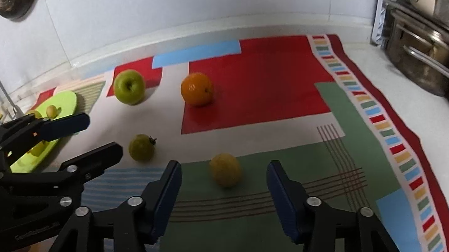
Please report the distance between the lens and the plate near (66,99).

~28.4cm

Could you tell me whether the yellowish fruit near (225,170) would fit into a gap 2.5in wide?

yes

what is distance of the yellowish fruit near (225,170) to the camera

~14.8cm

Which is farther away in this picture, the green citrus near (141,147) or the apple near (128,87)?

the apple

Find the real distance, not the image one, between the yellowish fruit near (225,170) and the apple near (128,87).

~18.0cm

